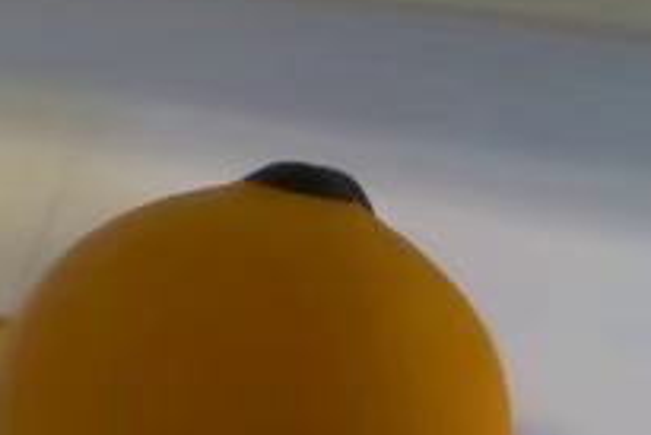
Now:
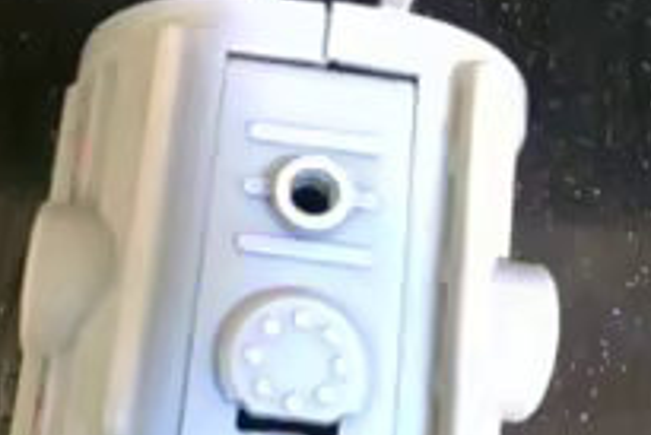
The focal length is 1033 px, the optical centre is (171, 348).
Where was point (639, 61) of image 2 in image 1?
out of view
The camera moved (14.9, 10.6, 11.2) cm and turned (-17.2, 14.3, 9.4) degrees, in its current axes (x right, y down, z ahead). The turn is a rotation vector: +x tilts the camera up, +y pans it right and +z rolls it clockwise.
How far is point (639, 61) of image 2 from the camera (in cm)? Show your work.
In image 1: out of view, so can't triangulate
Depth ≈ 17.2 cm
